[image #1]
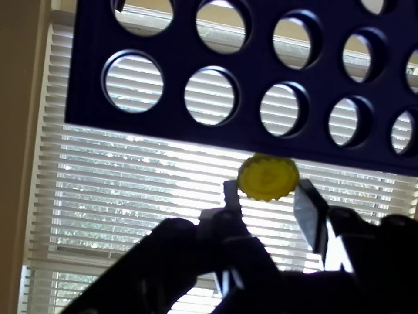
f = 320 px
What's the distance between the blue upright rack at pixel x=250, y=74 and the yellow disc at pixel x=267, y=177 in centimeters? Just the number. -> 5.2
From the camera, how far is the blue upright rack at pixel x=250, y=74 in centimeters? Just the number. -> 14.7
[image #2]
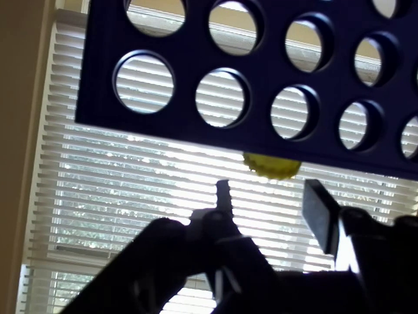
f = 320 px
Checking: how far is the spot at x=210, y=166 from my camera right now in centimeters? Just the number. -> 75.6
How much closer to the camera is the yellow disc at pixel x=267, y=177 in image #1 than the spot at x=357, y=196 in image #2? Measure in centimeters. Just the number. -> 63.6
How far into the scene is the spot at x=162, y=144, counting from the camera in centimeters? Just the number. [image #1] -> 74.0
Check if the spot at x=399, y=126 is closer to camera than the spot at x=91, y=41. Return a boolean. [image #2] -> False
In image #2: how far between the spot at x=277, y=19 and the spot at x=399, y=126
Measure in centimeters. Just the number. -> 8.3
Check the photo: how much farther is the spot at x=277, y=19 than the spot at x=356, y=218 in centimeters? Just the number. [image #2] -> 2.1
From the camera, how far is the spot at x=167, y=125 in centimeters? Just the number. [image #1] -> 14.3
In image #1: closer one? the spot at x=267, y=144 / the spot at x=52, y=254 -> spot at x=267, y=144
